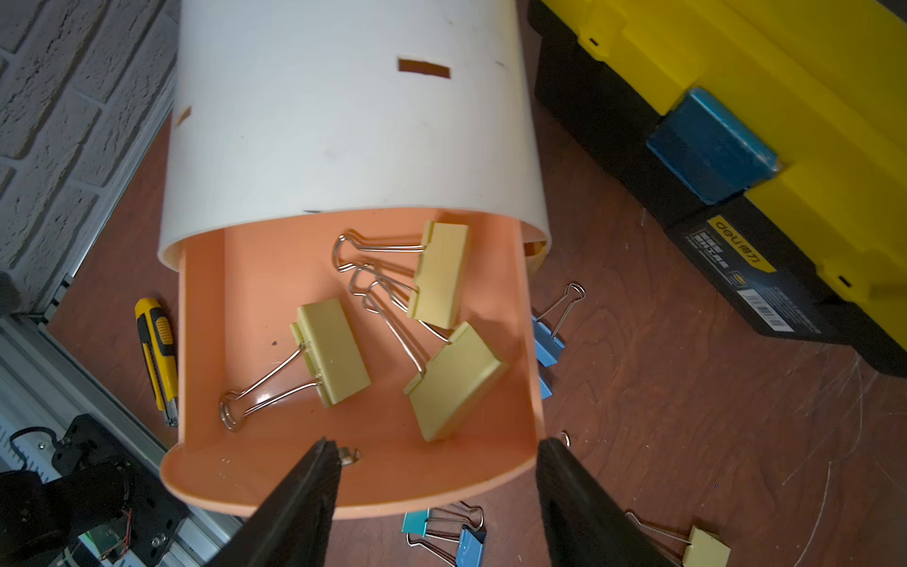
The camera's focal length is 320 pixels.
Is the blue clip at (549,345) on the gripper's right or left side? Right, I think.
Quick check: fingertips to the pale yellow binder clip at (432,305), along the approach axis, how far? Around 79 mm to go.
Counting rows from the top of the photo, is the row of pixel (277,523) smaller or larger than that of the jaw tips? The row number is larger for pixel (277,523).
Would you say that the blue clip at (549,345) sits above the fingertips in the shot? Yes.
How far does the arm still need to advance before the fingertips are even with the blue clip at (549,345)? Something like 201 mm.
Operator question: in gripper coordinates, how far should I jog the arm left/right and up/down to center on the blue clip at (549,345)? Move 110 mm right and 114 mm down.
